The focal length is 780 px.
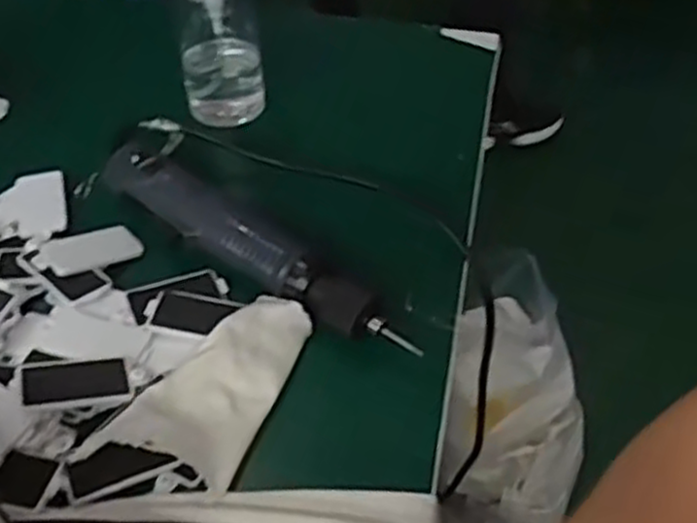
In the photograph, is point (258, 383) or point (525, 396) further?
point (525, 396)

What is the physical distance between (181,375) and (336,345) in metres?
0.093

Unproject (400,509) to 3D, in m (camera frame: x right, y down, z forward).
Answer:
(0.027, 0.129, 0.403)

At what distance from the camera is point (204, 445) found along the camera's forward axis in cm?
42.2

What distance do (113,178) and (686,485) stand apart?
0.404 metres

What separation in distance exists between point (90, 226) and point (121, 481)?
20.3cm

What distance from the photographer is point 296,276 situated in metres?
0.479

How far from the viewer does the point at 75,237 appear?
20.87 inches

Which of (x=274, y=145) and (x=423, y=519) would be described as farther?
(x=274, y=145)

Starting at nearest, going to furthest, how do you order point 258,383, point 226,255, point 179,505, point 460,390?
1. point 179,505
2. point 258,383
3. point 226,255
4. point 460,390

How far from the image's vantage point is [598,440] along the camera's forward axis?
123.5 centimetres

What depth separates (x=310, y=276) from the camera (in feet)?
1.565

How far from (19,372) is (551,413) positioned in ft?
2.252

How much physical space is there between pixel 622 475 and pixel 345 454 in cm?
15.1

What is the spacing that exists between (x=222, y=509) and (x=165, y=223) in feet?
0.674

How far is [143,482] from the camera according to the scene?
16.35 inches

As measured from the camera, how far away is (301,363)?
18.32 inches

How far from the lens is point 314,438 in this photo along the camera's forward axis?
433 mm

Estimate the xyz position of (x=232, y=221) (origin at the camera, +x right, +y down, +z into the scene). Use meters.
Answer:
(-0.076, -0.026, 0.509)

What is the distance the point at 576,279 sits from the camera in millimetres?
1117

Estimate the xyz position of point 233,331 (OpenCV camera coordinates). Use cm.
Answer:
(-6.7, 4.0, 45.3)

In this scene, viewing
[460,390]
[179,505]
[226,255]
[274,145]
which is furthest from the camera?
[460,390]

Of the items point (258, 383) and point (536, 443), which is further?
point (536, 443)
